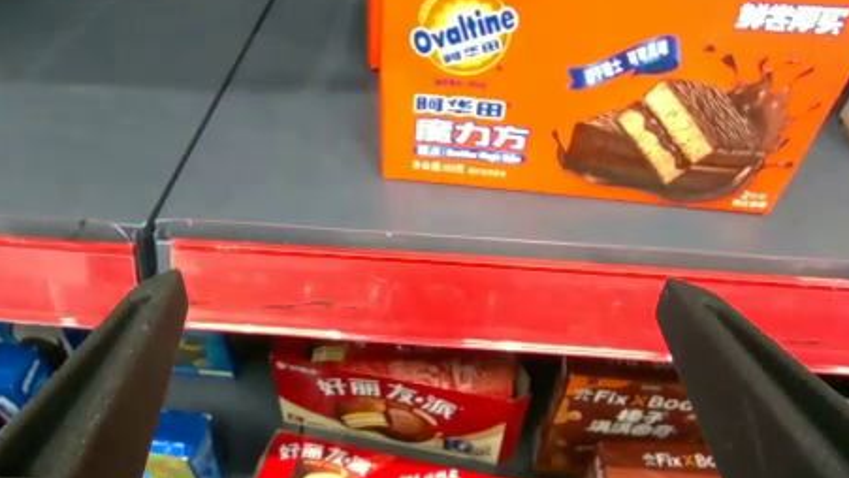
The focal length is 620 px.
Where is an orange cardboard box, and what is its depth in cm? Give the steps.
Location: (633, 78)
Endpoints: (379, 94), (840, 94)
Apparent span = 840 - 379 = 461 px
Real span: about 16.9 cm
Distance = focal length * real span / apparent span = 620 * 16.9 / 461 = 22.7 cm
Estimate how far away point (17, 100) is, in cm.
34.4
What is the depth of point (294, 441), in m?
0.527
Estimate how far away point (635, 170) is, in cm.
25.7
